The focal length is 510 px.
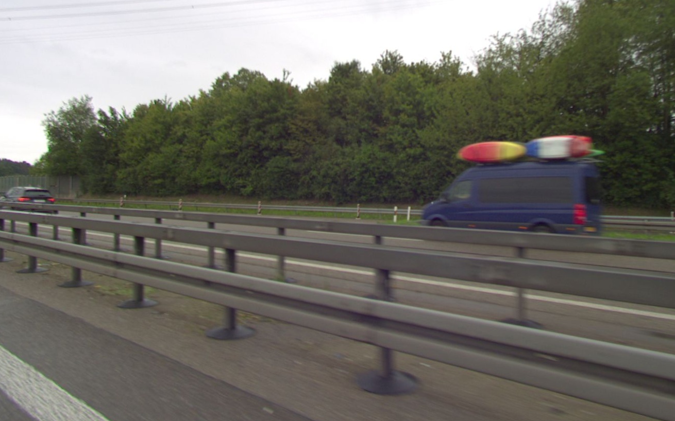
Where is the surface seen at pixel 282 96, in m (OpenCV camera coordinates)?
(-5.50, -11.05, 50.78)

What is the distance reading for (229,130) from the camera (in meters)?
52.8

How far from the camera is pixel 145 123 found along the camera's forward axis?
222ft

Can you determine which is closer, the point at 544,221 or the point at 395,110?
the point at 544,221

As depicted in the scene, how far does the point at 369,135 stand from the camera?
45.4 metres

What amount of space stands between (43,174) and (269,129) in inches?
1936

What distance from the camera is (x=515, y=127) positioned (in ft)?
121

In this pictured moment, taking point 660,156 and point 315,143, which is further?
point 315,143

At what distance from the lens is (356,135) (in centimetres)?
4442

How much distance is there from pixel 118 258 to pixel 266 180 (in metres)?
38.8

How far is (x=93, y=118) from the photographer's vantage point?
75.0 meters

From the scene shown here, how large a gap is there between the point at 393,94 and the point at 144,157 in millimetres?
32541

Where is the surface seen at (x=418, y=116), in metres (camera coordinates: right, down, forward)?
(6.93, -7.92, 43.61)

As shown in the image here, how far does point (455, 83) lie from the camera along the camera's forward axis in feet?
154

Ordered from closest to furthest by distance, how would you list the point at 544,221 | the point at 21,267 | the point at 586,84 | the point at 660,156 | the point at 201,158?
the point at 21,267
the point at 660,156
the point at 544,221
the point at 586,84
the point at 201,158

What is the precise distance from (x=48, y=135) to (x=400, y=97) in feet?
183

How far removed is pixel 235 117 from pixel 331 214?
1622cm

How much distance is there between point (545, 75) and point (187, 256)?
104 ft

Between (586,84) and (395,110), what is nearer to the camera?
(586,84)

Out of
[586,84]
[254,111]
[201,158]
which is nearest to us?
[586,84]

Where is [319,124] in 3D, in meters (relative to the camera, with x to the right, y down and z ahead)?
(-1.77, -8.05, 49.23)

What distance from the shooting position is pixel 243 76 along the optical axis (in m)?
73.3

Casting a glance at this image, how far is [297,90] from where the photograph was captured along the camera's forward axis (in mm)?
58629
